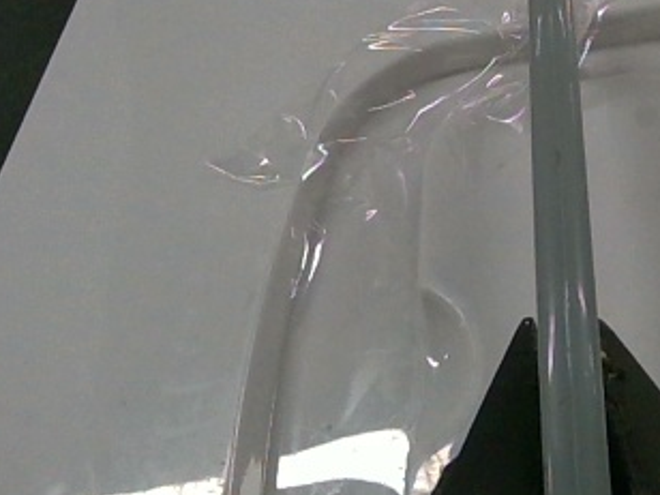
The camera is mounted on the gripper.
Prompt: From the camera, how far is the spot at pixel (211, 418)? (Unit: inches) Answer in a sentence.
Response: The distance between the camera and the spot at pixel (211, 418) comes out to 5.5 inches.

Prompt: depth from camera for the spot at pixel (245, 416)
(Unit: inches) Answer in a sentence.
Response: The camera is separated from the spot at pixel (245, 416) by 5.4 inches.

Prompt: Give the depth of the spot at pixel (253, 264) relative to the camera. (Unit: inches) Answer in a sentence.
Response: In camera coordinates, the spot at pixel (253, 264) has a depth of 6.0 inches.

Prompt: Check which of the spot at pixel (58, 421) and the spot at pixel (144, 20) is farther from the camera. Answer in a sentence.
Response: Of the spot at pixel (58, 421) and the spot at pixel (144, 20), the more distant from the viewpoint is the spot at pixel (144, 20).

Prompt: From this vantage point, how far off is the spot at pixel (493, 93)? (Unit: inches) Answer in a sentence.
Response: The spot at pixel (493, 93) sits 6.1 inches from the camera.

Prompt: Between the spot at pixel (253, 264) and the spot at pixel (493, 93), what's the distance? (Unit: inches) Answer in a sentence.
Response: A straight line from the spot at pixel (253, 264) to the spot at pixel (493, 93) would be 2.1 inches long.

